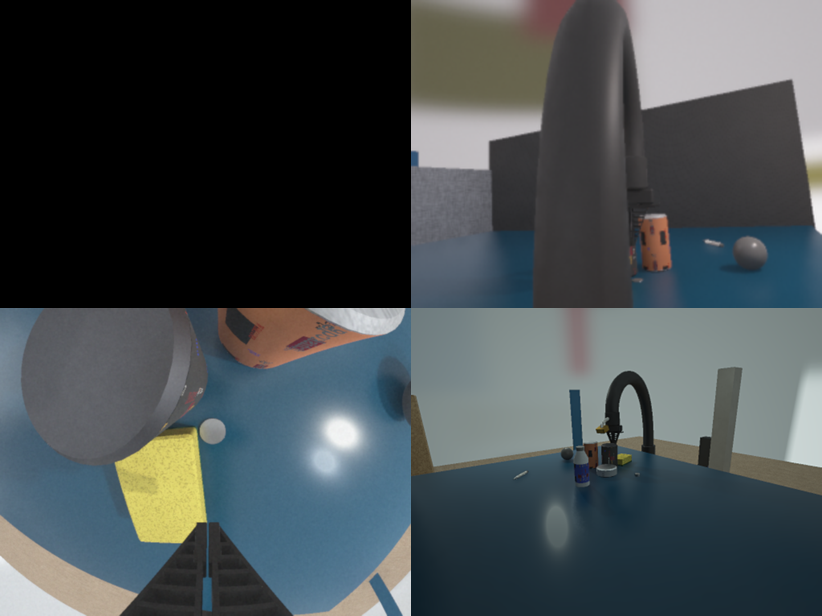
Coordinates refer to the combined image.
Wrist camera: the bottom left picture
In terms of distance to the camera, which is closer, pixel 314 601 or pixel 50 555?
pixel 314 601

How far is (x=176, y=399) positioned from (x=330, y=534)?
0.251m

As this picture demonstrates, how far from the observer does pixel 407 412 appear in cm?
11.3

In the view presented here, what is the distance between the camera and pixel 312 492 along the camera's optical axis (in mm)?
178

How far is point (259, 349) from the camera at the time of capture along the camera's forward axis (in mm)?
82

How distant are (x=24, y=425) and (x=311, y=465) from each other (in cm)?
34.5

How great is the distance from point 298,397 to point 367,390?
0.086 meters

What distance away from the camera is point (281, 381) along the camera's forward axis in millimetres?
142

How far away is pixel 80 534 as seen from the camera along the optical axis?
8.84 inches

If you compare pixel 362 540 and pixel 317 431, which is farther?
pixel 362 540

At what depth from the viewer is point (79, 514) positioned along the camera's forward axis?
210 mm

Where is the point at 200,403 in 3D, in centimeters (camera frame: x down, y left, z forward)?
(-4.9, 0.4, 15.4)

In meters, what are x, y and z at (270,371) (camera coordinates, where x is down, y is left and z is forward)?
(-0.075, -0.054, 0.140)

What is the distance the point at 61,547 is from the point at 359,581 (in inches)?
22.93

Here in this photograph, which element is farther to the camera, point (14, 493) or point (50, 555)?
point (50, 555)

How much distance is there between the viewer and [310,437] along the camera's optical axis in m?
0.158

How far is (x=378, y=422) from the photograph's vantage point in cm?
14.4
